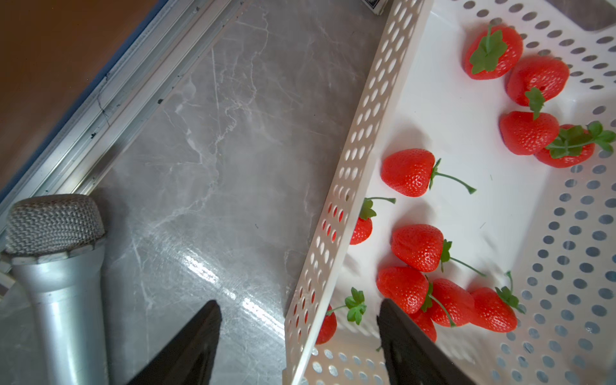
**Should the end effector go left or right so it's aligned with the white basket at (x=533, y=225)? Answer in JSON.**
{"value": "right"}

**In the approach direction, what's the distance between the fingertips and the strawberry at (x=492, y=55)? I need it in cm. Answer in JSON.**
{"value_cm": 15.5}

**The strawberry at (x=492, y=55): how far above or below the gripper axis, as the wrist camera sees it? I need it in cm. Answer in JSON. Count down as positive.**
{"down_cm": -10.1}

